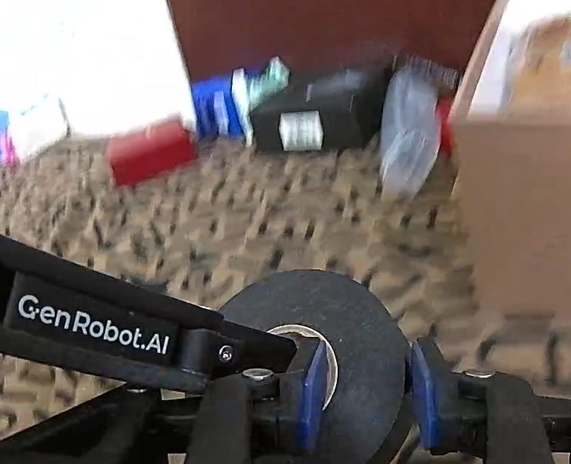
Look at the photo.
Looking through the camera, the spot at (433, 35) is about 17.9 inches away.
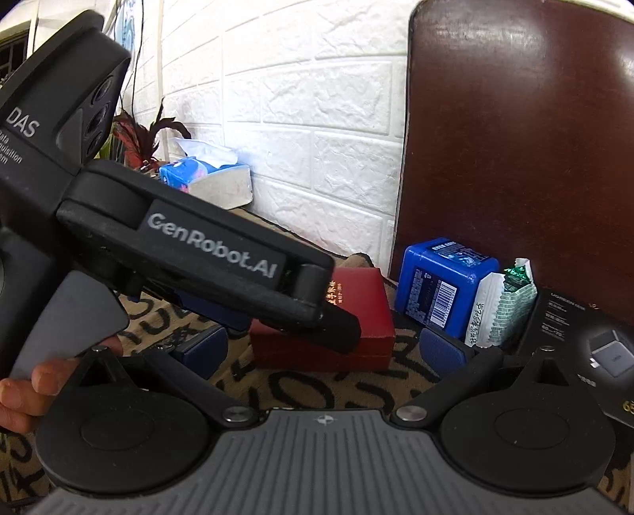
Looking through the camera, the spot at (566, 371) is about 2.4 inches away.
